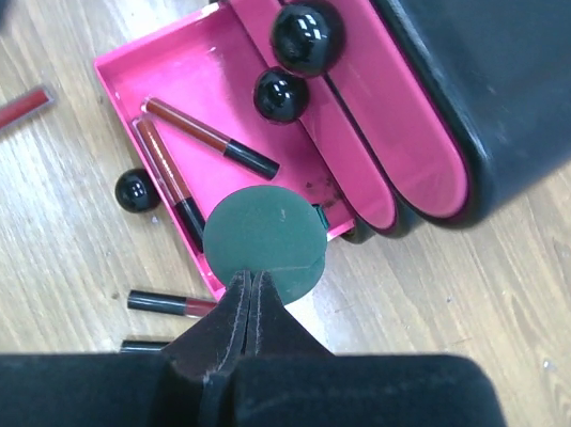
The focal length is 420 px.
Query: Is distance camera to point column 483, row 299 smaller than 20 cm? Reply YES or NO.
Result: NO
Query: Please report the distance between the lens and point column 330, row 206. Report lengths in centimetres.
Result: 30.7 cm
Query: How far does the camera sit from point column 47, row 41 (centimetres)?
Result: 29.6 cm
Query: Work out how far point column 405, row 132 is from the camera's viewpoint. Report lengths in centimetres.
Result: 16.7 cm
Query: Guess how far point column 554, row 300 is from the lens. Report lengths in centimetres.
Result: 35.2 cm
